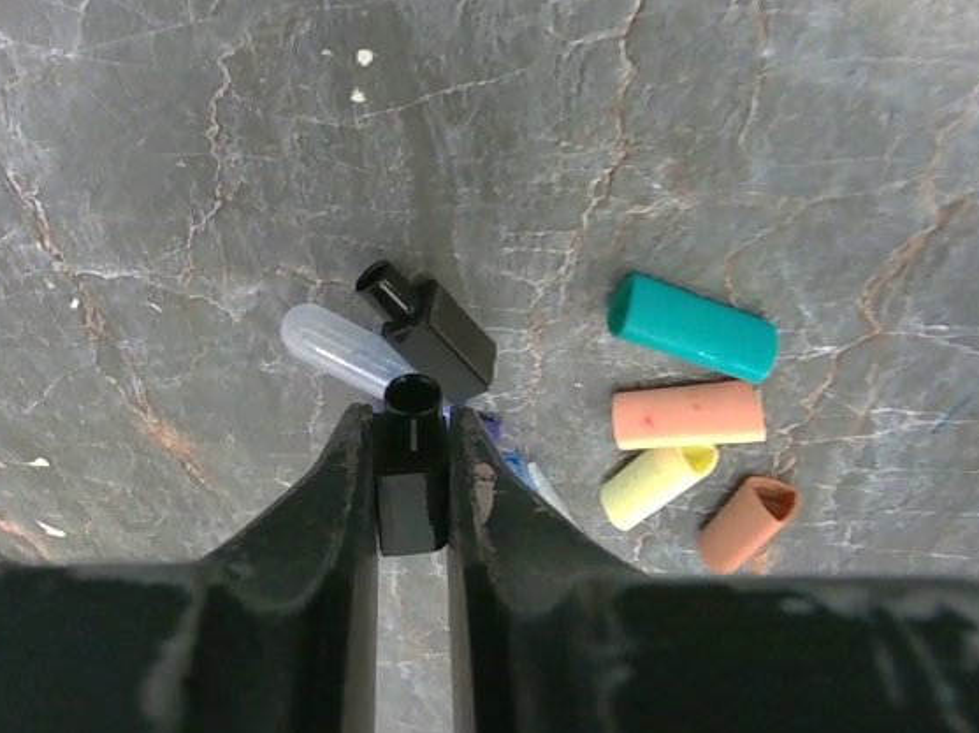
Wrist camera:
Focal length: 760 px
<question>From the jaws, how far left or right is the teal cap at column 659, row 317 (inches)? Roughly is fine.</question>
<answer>right by 2 in</answer>
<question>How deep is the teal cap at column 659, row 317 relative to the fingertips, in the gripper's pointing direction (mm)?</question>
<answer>10 mm</answer>
